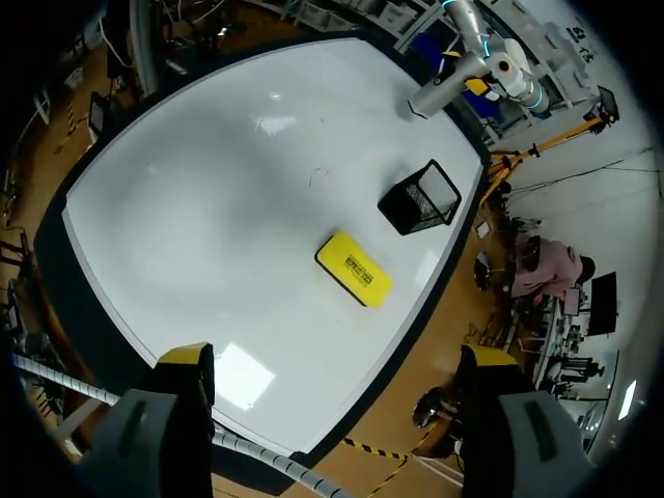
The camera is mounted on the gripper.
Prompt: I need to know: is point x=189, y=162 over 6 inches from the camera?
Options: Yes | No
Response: Yes

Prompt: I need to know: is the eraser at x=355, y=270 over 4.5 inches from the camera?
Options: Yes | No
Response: Yes

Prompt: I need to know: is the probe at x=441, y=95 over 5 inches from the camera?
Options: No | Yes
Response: Yes

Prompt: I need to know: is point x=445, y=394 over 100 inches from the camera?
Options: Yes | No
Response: No

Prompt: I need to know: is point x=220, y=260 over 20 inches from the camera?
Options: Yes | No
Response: No

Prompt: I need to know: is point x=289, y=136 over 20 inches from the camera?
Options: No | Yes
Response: No

